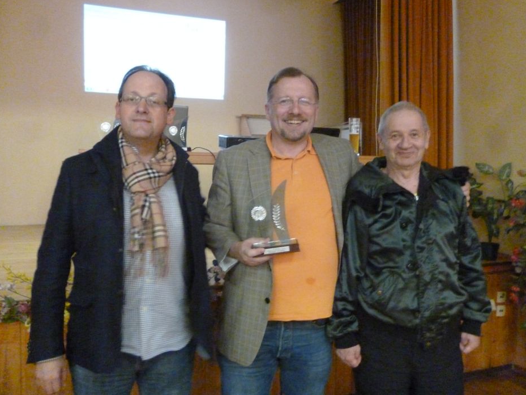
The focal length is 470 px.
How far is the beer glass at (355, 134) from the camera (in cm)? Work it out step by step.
Opposite edges: (356, 117), (358, 155)
Actual span ≈ 24.2 cm
Span in pixels = sqrt((358 - 356)^2 + (155 - 117)^2) = 38 px
Distance from the camera = focal length * actual span / span in pixels = 470 * 24.2 / 38 = 299.3 cm
